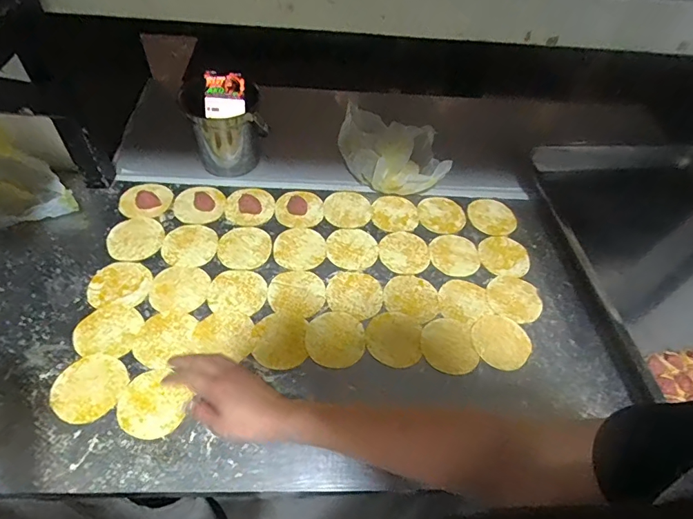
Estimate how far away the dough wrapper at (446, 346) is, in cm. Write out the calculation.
Opposite edges: (422, 353), (478, 353)
Physical size ≈ 7.9 cm
Size in the image = 478 - 422 = 56 px
Focal length ≈ 430 px
Depth = focal length * physical size / size in the image = 430 * 7.9 / 56 = 60.7 cm
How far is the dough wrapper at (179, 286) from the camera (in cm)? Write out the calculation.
Opposite edges: (149, 289), (208, 289)
Physical size ≈ 8.5 cm
Size in the image = 208 - 149 = 59 px
Depth = focal length * physical size / size in the image = 430 * 8.5 / 59 = 61.9 cm
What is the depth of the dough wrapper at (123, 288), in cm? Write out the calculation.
Opposite edges: (87, 285), (151, 285)
Physical size ≈ 9.2 cm
Size in the image = 151 - 87 = 64 px
Depth = focal length * physical size / size in the image = 430 * 9.2 / 64 = 61.8 cm
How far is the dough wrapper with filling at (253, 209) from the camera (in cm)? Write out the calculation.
Opposite edges: (225, 207), (275, 207)
Physical size ≈ 8.5 cm
Size in the image = 275 - 225 = 50 px
Depth = focal length * physical size / size in the image = 430 * 8.5 / 50 = 73.1 cm
